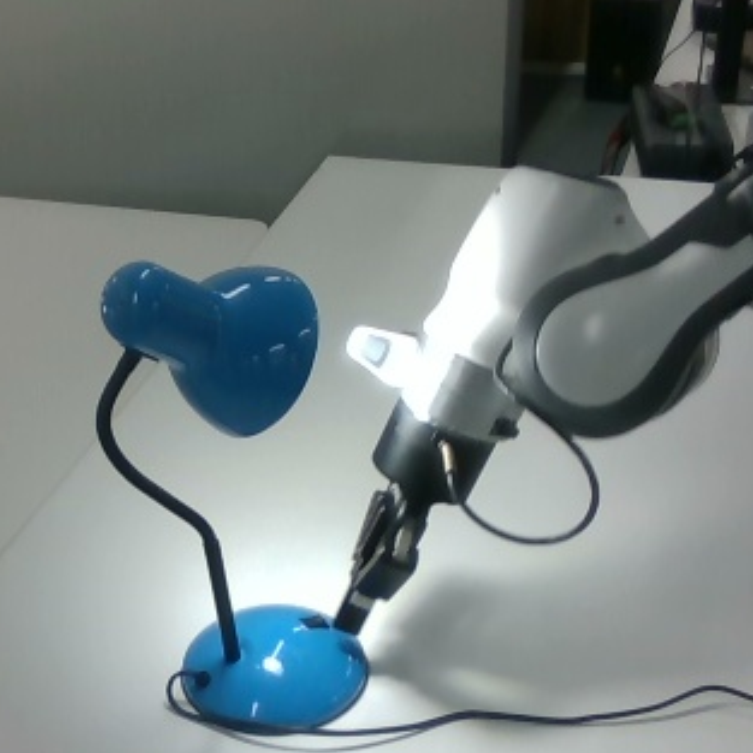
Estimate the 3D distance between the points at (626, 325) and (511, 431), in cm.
16.1
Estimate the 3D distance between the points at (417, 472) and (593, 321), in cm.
19.5
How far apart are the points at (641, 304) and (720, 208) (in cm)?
6.6
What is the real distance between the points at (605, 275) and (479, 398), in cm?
14.6
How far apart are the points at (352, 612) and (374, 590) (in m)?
0.034
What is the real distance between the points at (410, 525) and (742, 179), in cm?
31.4
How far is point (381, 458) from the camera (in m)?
1.004
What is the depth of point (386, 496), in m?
1.043
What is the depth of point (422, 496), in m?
0.991
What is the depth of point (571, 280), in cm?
84.5
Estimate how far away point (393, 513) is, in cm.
100.7
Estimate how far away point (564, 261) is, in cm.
92.0
